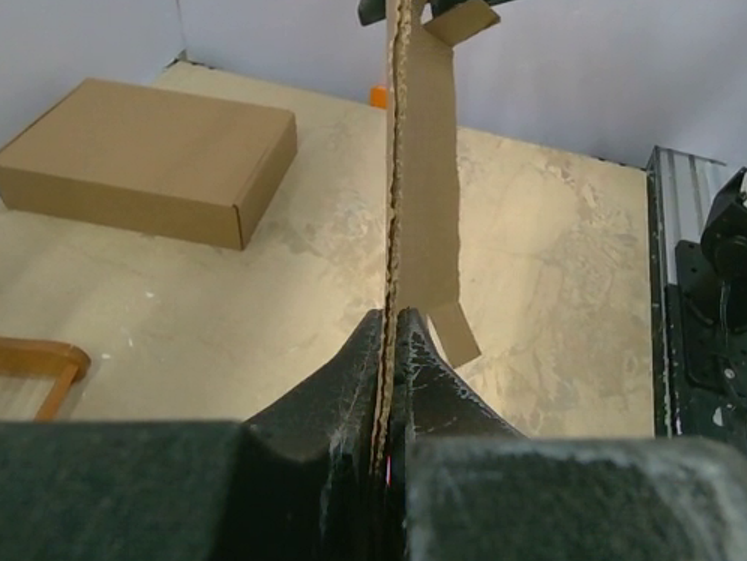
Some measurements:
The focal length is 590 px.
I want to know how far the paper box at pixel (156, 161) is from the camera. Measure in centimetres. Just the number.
60.2
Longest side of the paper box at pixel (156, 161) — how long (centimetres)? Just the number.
27.4
